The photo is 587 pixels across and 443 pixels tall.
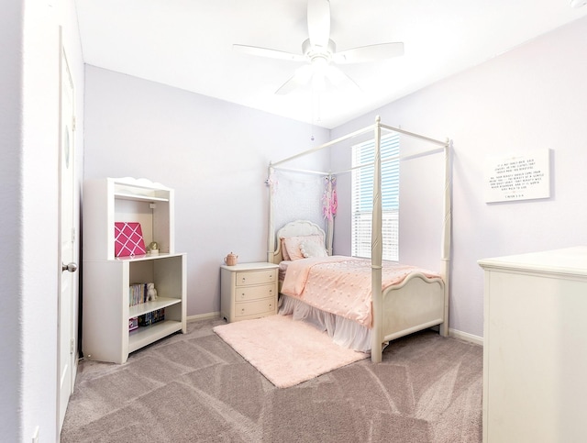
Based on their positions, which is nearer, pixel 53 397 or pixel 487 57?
pixel 53 397

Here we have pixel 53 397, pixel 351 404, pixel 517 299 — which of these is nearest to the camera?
pixel 517 299

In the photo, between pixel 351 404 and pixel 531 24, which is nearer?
pixel 351 404

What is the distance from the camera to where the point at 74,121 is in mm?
1959

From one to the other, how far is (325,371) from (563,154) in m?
2.52

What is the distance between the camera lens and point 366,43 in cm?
242

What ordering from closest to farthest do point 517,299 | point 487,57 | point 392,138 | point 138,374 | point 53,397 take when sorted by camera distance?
point 517,299
point 53,397
point 138,374
point 487,57
point 392,138

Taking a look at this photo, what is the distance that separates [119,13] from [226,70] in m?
0.97

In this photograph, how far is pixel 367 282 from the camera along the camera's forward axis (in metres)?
2.46

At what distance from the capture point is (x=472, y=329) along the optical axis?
2688mm

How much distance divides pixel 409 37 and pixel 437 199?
1604mm

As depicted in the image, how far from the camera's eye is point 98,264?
228 cm

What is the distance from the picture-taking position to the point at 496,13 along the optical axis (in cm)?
204

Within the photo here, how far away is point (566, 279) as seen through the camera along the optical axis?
873 mm

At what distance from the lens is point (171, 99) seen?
10.4 ft

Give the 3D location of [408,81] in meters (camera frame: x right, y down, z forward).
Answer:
(1.26, -1.53, 3.01)

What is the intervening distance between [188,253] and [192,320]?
31.0 inches

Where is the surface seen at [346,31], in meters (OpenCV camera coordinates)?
(0.43, -1.55, 2.25)

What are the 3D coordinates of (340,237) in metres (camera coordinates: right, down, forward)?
(0.75, 0.25, 4.38)

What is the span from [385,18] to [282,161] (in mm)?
1890

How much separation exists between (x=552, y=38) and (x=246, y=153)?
315 centimetres

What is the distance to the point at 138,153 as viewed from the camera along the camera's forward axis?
2982mm

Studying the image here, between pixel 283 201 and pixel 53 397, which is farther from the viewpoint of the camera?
pixel 283 201
